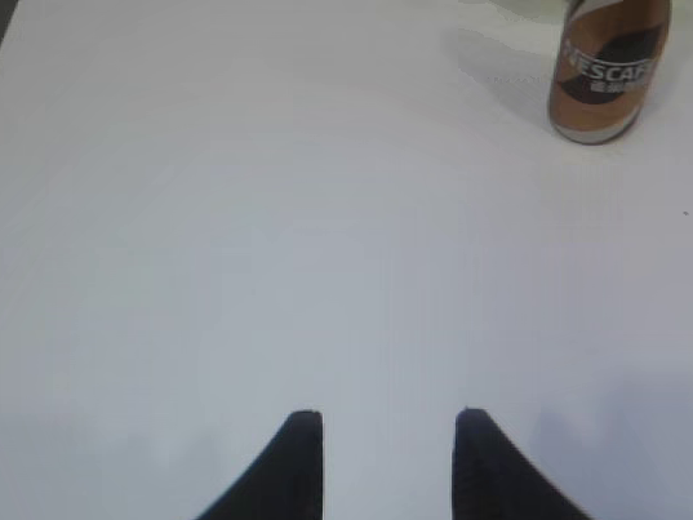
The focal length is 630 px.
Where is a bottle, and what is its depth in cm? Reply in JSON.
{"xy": [612, 44], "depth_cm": 34.9}
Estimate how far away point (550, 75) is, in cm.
44.9
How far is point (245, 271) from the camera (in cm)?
38.6
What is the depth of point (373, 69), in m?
0.47
